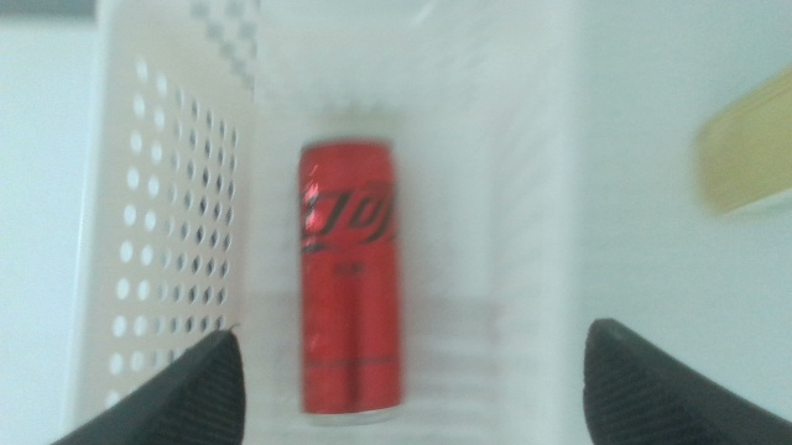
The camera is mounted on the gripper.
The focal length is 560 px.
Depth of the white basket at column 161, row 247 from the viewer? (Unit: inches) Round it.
Maybe 9 inches.
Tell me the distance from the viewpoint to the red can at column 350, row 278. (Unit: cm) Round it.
The red can at column 350, row 278 sits about 26 centimetres away.
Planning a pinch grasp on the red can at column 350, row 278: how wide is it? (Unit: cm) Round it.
About 5 centimetres, judging by the image.
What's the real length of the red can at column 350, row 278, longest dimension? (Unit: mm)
Around 130 millimetres, longest side.
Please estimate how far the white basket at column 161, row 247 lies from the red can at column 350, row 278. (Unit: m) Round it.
roughly 0.08 metres
